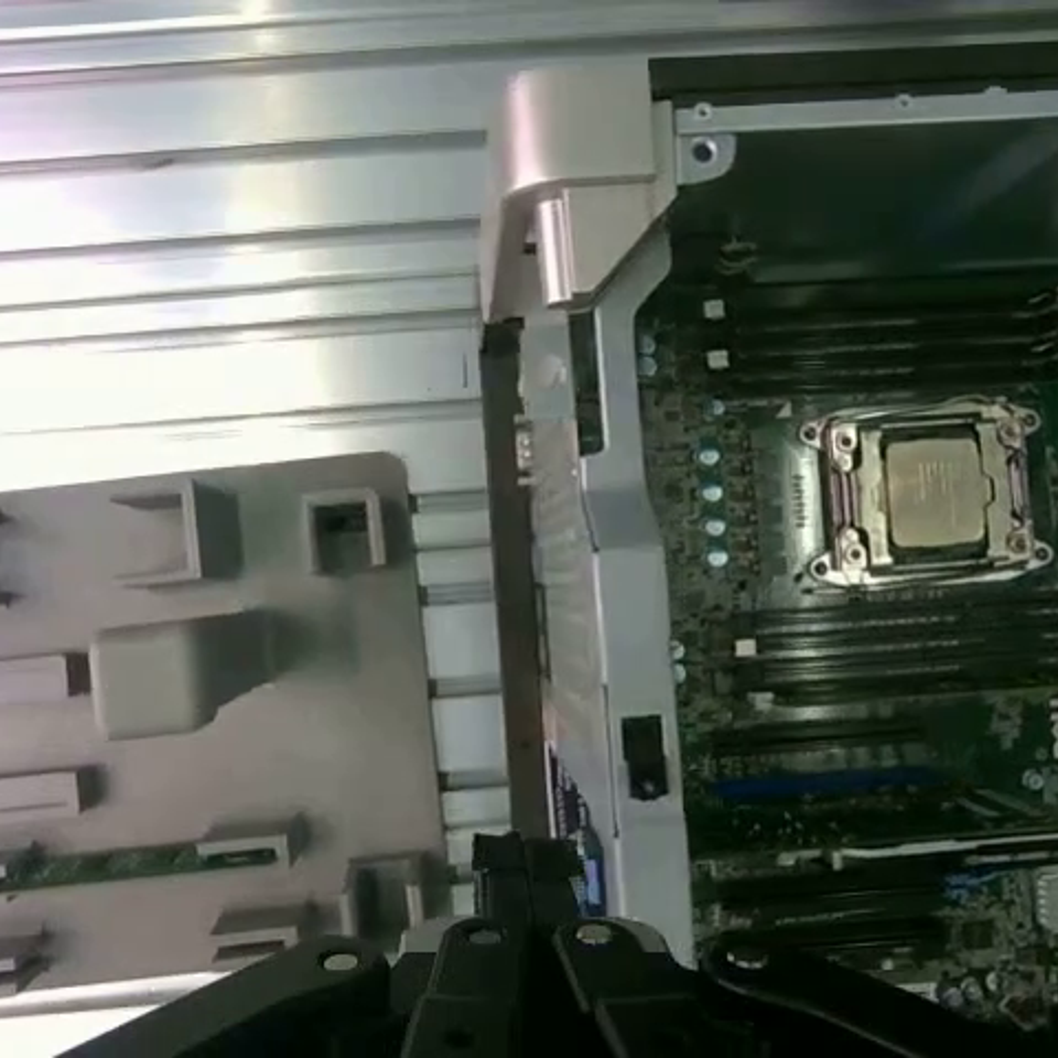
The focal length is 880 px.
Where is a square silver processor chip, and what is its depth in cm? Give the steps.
Location: (929, 479)
Opposite edges: (824, 503), (1028, 486)
Apparent span = √((1028 - 824)² + (503 - 486)²) = 205 px
True span ≈ 8.7 cm
Depth = focal length · true span / apparent span = 880 · 8.7 / 205 = 37.3 cm
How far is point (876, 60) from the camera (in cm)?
21.3
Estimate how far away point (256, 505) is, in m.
0.366
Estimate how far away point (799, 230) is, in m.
0.309
